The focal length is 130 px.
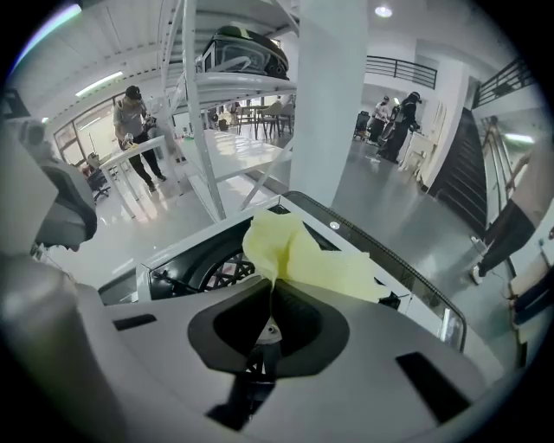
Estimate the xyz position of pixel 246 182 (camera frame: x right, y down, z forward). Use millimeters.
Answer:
(-334, -408, 1482)

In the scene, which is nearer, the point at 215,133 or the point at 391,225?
the point at 391,225

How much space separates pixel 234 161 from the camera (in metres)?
0.707

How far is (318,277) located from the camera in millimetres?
104

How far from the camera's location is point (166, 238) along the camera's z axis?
3.475 feet

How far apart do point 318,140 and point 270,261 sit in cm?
62.0

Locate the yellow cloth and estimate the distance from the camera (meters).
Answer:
(303, 252), 0.116 meters

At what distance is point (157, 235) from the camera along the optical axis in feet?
3.523

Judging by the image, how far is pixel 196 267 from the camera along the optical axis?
13.3 centimetres

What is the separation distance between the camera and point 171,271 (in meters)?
0.124

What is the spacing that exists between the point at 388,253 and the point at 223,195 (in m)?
1.367

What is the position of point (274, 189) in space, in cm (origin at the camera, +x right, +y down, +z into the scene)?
(0.0, -27.5, 126.8)

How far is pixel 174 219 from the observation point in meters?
1.226

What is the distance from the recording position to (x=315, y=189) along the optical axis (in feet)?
2.387

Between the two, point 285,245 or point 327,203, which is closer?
point 285,245

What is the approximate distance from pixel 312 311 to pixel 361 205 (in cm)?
152.7

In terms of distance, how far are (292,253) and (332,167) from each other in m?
0.700
